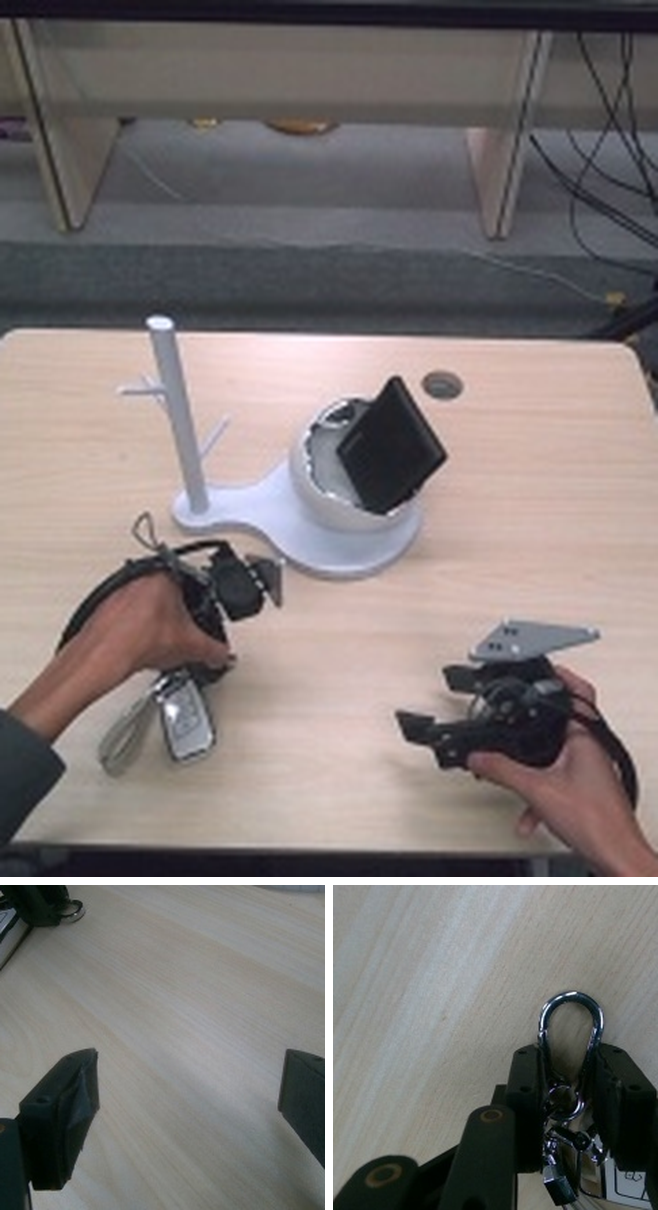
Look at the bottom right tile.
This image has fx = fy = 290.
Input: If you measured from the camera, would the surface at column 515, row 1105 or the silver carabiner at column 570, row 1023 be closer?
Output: The surface at column 515, row 1105.
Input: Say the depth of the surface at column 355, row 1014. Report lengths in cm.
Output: 11.7 centimeters.
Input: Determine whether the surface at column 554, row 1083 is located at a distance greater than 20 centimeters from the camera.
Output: No.
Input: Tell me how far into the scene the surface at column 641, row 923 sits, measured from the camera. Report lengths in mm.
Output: 88 millimeters.
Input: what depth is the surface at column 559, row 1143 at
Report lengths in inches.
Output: 3.4 inches.
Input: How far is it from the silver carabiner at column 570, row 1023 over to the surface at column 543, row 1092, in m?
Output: 0.029 meters.
